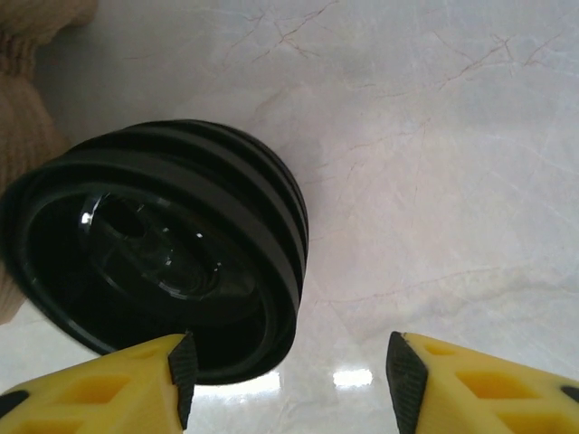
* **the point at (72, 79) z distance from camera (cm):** 16.2
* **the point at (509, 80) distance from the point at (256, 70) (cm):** 11.5
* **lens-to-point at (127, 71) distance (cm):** 16.1
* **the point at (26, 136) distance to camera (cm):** 11.3
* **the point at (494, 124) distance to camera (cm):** 16.2
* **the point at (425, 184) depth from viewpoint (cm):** 16.7
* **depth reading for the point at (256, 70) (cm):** 16.0
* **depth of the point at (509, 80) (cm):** 15.9
